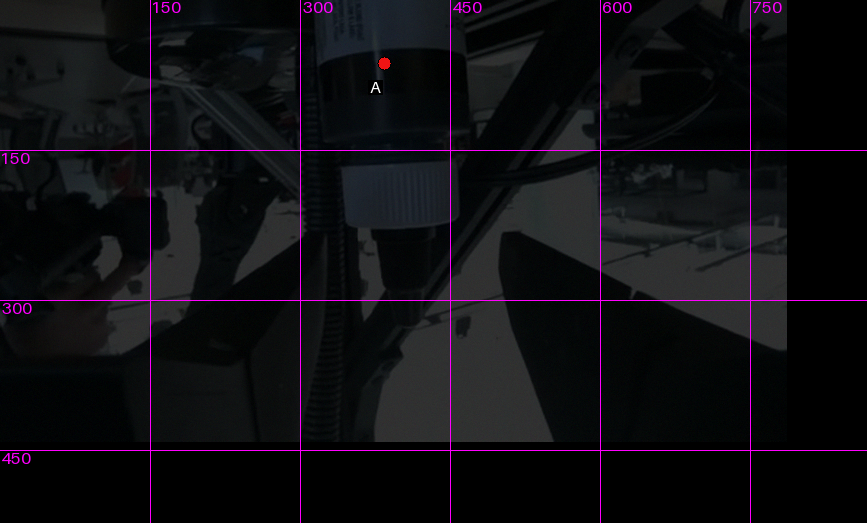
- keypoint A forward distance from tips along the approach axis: 0.4 inches
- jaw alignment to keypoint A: Left: 0.4 inches and up: 1.7 inches
